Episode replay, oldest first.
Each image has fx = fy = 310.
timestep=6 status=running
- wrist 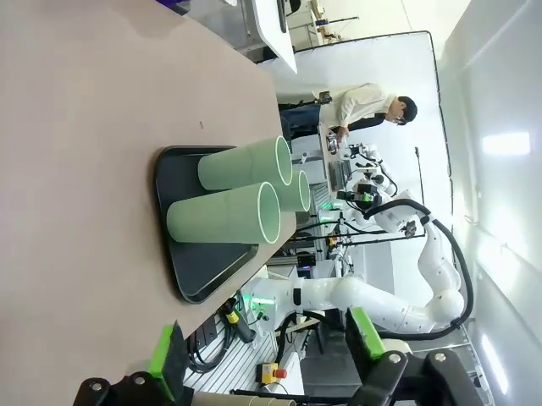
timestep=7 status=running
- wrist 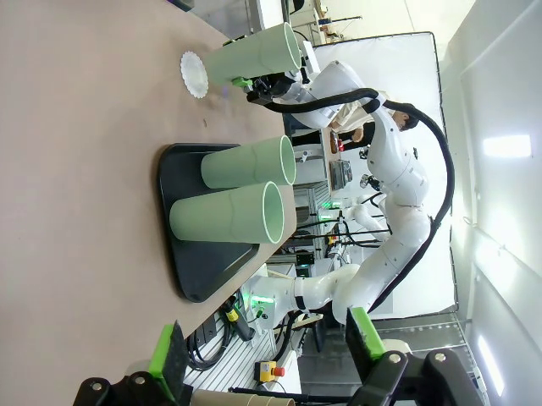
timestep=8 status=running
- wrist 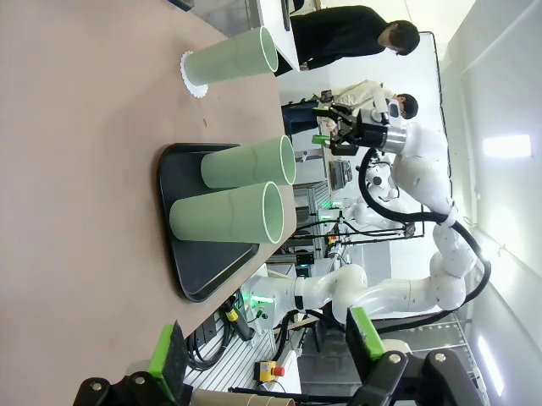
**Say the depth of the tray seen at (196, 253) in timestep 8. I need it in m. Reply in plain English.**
It's roughly 0.53 m from the lens.

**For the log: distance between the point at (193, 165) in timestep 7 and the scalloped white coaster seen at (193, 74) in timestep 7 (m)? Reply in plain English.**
approx 0.19 m

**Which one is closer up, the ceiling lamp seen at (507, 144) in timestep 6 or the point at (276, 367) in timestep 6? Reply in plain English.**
The point at (276, 367) in timestep 6 is nearer.

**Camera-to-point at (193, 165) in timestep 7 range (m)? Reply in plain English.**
The depth is 0.52 m.

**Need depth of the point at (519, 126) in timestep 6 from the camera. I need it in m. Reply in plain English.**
Its depth is about 2.56 m.

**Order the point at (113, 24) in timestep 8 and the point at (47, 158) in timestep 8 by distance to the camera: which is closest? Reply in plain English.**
Closer: the point at (47, 158) in timestep 8

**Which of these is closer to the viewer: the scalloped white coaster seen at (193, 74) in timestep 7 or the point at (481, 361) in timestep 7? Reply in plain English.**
The scalloped white coaster seen at (193, 74) in timestep 7 is nearer.

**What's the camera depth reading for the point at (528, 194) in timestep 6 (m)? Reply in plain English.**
Maybe 2.53 m.

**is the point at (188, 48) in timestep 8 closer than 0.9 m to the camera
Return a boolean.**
True

